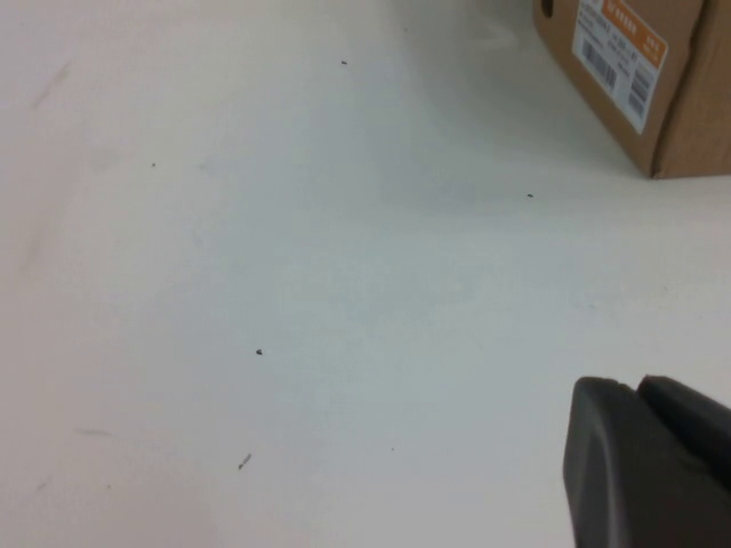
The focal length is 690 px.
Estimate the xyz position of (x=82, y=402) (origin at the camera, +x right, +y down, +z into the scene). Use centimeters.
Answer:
(-10.7, 4.3, 26.7)

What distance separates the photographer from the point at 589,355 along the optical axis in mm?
285

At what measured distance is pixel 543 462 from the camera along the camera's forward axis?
24.8cm

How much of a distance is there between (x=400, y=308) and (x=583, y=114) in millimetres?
207

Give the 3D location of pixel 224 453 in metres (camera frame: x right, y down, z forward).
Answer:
(-0.049, 0.059, 0.250)

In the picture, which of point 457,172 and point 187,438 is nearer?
point 187,438

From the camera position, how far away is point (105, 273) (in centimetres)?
32.3

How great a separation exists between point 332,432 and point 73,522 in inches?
3.60

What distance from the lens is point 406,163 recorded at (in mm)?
390

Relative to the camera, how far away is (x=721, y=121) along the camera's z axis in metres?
0.352

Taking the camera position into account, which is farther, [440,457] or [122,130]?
[122,130]

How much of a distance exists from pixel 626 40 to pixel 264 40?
25.6 cm

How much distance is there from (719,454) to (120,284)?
279 millimetres

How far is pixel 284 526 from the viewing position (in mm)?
229

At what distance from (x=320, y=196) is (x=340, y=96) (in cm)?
11.1

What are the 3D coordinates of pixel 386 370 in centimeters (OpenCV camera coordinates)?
(1.0, 3.3, 27.9)

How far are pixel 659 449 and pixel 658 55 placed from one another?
0.317 meters

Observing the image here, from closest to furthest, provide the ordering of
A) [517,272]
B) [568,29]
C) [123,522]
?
1. [123,522]
2. [517,272]
3. [568,29]

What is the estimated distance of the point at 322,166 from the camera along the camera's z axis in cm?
38.9

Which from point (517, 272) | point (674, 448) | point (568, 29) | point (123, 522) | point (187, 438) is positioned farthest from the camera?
point (568, 29)

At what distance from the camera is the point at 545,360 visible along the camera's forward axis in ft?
0.929

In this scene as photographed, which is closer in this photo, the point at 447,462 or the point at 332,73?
the point at 447,462

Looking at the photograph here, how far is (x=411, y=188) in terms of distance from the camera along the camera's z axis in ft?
1.222
